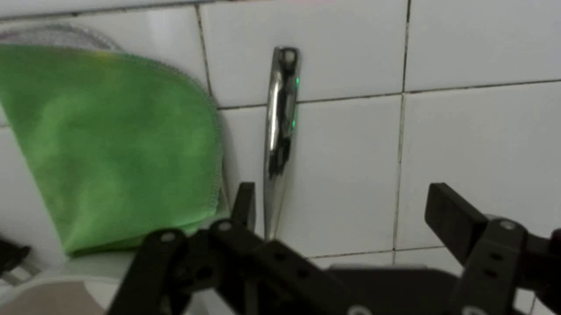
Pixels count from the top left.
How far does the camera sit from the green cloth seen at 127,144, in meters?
Maybe 0.17 m.

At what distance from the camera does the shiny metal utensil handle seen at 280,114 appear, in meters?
The camera is 0.19 m from the shiny metal utensil handle seen at 280,114.

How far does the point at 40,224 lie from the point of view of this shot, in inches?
I'd estimate 8 in.

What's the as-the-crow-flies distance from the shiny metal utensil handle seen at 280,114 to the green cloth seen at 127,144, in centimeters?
Best guess: 8 cm.

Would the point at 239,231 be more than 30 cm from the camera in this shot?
no

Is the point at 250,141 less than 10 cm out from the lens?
no

